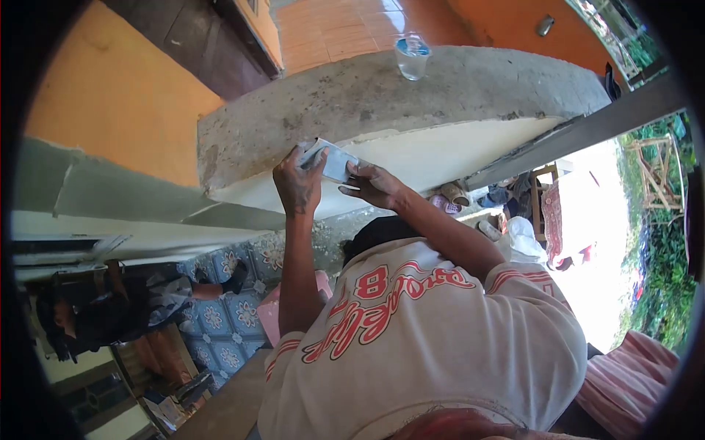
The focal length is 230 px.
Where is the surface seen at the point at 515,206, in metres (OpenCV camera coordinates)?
(1.173, -0.130, 1.393)

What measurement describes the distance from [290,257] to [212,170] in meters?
0.287

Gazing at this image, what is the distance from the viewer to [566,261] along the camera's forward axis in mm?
1148

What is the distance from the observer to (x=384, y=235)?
0.497 metres

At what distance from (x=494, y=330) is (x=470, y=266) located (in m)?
0.247

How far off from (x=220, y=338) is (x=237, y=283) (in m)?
0.674

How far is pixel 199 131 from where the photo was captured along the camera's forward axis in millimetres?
433

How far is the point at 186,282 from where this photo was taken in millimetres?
1089

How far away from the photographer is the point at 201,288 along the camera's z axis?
1.621 meters

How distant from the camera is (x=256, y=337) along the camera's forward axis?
157.4 cm

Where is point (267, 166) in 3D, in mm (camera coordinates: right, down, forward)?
(-181, -114, 412)

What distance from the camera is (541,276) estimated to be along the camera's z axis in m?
0.266

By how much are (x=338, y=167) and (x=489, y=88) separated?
1.309ft

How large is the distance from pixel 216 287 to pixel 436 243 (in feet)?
6.093

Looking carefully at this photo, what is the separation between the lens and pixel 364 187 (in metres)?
0.477

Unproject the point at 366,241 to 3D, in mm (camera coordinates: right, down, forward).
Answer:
(19, 40, 510)

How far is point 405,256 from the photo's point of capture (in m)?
0.392

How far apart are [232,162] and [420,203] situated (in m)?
0.400
